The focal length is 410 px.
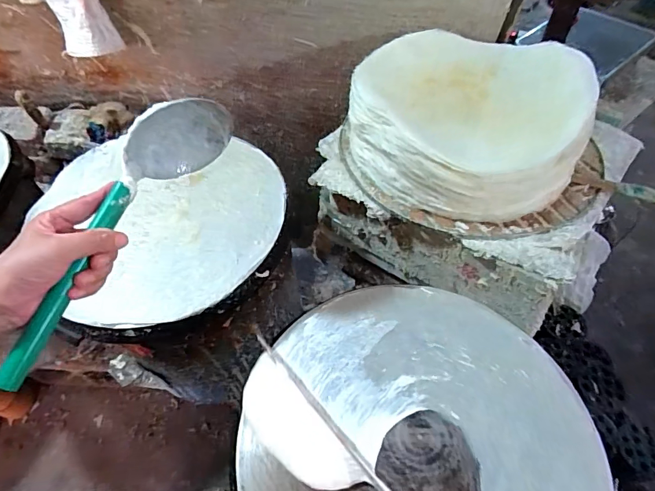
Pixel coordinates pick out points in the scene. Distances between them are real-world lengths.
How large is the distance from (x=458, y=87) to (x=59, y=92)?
1.01 m

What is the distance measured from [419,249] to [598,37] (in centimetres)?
79.5

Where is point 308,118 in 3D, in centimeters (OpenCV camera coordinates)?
(-5.0, -33.9, 111.0)

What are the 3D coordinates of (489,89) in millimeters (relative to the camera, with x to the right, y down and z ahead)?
(267, -257, 682)

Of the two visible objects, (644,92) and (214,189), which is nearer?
(214,189)

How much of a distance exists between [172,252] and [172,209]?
8.3cm

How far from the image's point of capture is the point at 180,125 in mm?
448

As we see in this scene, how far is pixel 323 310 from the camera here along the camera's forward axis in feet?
1.82

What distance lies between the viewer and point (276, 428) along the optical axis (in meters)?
0.45

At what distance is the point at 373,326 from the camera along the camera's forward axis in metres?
0.53

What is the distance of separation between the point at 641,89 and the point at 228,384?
131.8 cm

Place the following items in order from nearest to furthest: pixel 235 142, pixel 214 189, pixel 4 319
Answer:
pixel 4 319, pixel 214 189, pixel 235 142

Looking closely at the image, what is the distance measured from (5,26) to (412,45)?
902 mm

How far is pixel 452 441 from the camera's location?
44.0 cm

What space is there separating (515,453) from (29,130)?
1164 millimetres

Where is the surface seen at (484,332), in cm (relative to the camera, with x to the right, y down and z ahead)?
(19.7, 10.9, 52.2)

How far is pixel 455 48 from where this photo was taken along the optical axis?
0.75 metres

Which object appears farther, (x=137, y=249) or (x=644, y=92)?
(x=644, y=92)

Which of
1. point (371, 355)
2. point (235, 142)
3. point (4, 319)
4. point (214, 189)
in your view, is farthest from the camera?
point (235, 142)

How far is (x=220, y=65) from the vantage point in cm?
99.5

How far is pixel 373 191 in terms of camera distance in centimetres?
72.6

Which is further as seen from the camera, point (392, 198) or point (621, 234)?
point (621, 234)

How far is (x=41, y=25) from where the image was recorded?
0.93 meters
